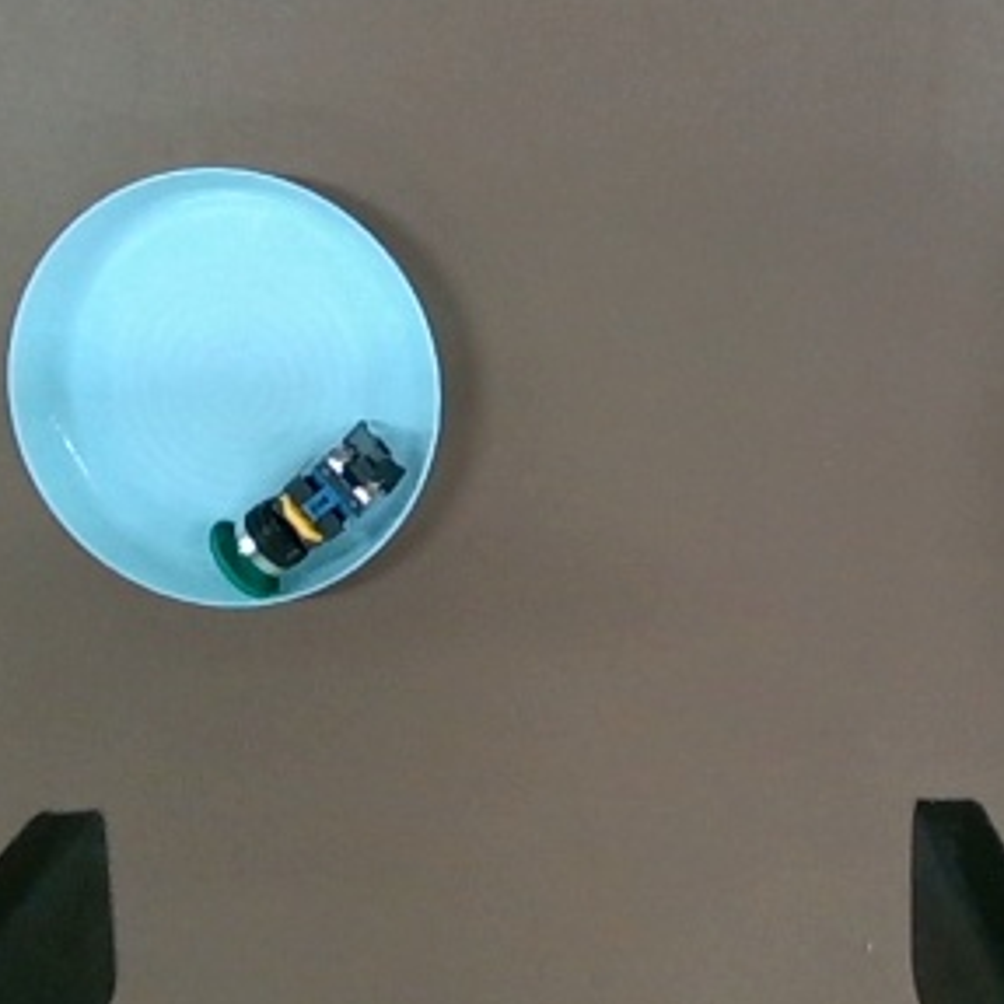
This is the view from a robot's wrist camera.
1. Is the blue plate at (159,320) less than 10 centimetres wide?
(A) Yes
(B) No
B
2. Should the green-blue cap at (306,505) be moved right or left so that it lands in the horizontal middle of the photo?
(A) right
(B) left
A
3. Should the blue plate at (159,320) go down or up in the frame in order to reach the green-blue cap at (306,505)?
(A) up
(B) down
B
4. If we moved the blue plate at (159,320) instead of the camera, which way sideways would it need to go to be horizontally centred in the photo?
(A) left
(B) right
B
